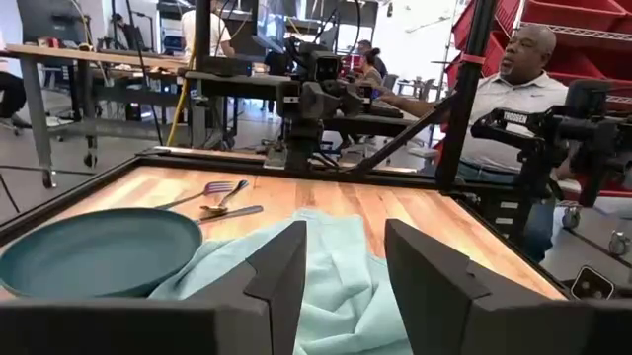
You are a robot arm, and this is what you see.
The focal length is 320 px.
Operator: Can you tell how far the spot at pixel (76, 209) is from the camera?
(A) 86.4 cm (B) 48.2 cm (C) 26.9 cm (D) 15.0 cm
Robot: (B) 48.2 cm
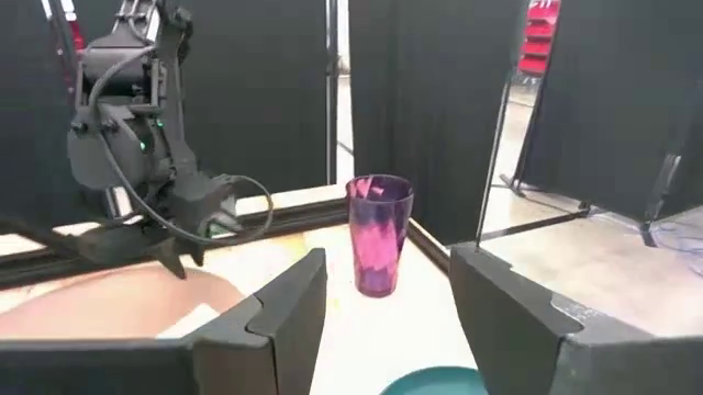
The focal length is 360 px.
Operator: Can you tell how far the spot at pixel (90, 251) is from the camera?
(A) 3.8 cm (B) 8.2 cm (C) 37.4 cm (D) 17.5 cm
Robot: (C) 37.4 cm
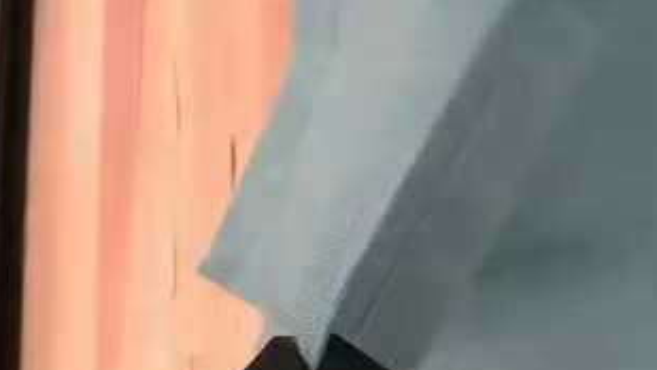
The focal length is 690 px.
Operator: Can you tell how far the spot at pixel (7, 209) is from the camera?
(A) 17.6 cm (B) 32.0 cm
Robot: (B) 32.0 cm
